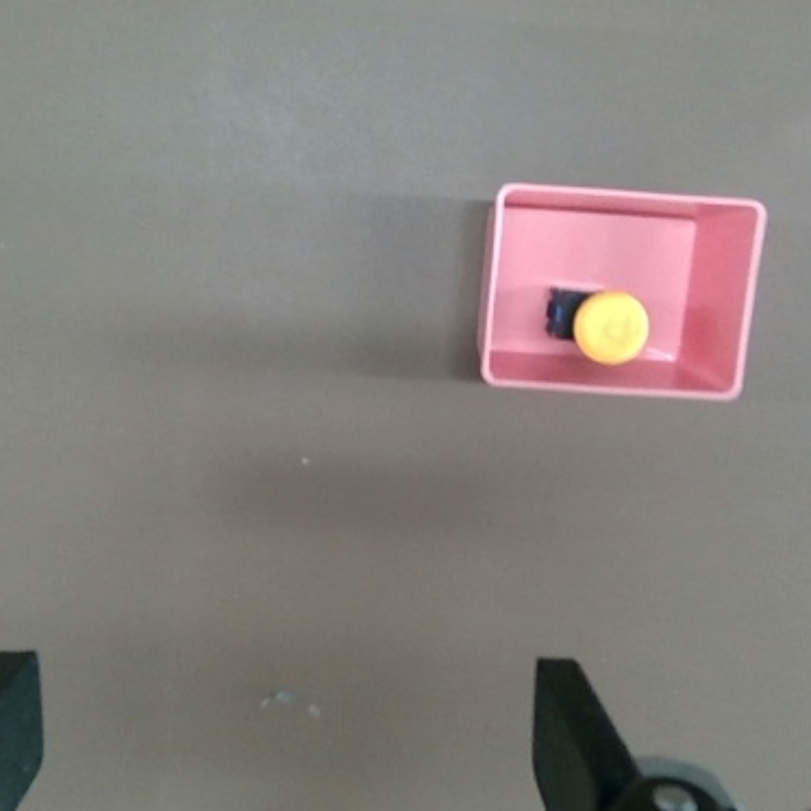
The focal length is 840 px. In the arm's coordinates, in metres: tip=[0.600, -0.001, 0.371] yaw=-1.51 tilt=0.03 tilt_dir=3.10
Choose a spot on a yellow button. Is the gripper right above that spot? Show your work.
Yellow button: at (614, 325)
Spot straight below the gripper: (330, 382)
Gap right in the picture ≈ 0.152 m
Gap up in the picture ≈ 0.042 m
Picture right, in the arm's axes = (cos(yaw), sin(yaw)) = (cos(-1.51), sin(-1.51)) = (0.061, -0.998)
Picture up, in the arm's axes = (-sin(yaw), cos(yaw)) = (0.998, 0.061)
Move = gap right × picture right + gap up × picture up = 0.152 × (0.061, -0.998) + 0.042 × (0.998, 0.061) = (0.051, -0.149) m
Goal = tip + move = (0.600, -0.001) + (0.051, -0.149) = (0.651, -0.150) m
Distance to move = √(0.051² + (-0.149)²) = 0.157 m
Lined up (within 0.02 m)? 0.157 ≥ 0.02, so no
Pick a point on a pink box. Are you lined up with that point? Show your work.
Pink box: at (685, 251)
Spot straight below the gripper: (330, 382)
Gap right in the picture ≈ 0.220 m
Gap up in the picture ≈ 0.080 m
Picture right, in the arm's axes = (cos(yaw), sin(yaw)) = (cos(-1.51), sin(-1.51)) = (0.061, -0.998)
Picture up, in the arm's axes = (-sin(yaw), cos(yaw)) = (0.998, 0.061)
Move = gap right × picture right + gap up × picture up = 0.220 × (0.061, -0.998) + 0.080 × (0.998, 0.061) = (0.093, -0.215) m
Goal = tip + move = (0.600, -0.001) + (0.093, -0.215) = (0.693, -0.216) m
Distance to move = √(0.093² + (-0.215)²) = 0.234 m
Lined up (within 0.02 m)? 0.234 ≥ 0.02, so no
